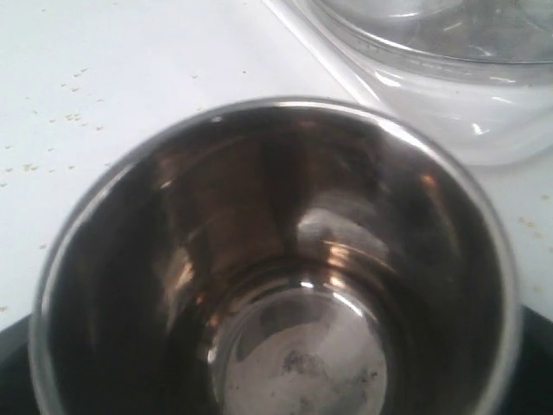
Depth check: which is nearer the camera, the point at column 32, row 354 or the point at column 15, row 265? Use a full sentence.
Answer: Of the point at column 32, row 354 and the point at column 15, row 265, the lower depth value goes to the point at column 32, row 354.
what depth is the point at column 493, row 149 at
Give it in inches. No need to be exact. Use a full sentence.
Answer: Looking through the camera, the point at column 493, row 149 is about 6 inches away.
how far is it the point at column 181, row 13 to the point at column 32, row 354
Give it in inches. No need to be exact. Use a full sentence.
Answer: A string stretched from the point at column 181, row 13 to the point at column 32, row 354 would measure 8 inches.
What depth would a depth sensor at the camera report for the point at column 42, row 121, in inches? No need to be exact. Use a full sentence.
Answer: In camera coordinates, the point at column 42, row 121 has a depth of 8 inches.
